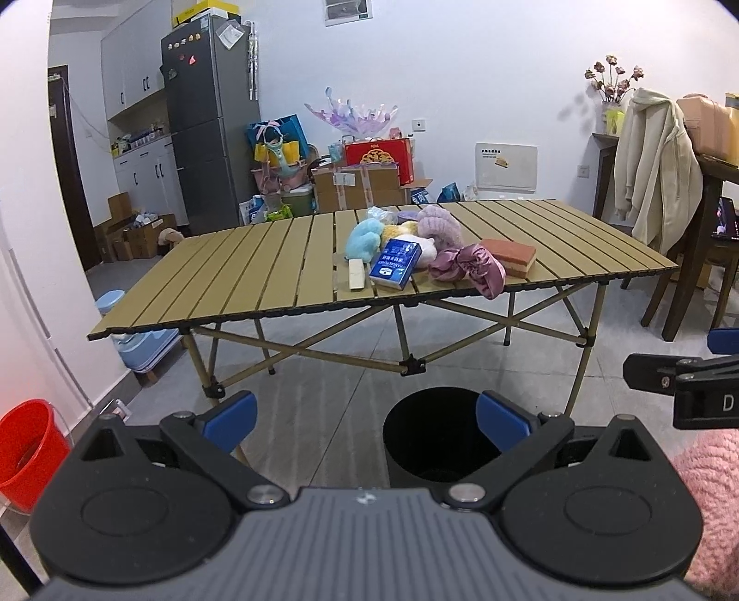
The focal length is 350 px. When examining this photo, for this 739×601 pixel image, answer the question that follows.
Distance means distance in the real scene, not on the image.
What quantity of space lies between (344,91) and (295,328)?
1828 mm

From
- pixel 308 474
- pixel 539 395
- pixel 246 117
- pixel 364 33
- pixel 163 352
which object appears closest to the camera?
pixel 308 474

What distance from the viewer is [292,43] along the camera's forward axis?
79.10 inches

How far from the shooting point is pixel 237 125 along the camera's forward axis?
211.9 cm

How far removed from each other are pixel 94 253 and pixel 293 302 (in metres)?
3.407

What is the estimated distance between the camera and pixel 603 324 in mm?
1178

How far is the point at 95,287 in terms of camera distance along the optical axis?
2.178m

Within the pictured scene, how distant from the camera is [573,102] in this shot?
5.658 feet

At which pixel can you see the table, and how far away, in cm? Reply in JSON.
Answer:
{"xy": [259, 287], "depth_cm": 56.9}

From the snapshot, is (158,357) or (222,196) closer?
(158,357)

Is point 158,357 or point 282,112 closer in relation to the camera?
point 158,357

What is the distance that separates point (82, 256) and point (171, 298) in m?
3.120

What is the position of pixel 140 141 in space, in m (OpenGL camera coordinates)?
(-2.161, 1.587, -2.472)

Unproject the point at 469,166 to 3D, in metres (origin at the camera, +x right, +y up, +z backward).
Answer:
(0.710, 0.991, -2.195)

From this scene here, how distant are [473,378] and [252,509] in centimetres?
105.2

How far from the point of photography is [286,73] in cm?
215.8

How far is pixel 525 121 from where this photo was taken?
6.288 ft

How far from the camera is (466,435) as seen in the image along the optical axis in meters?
0.658
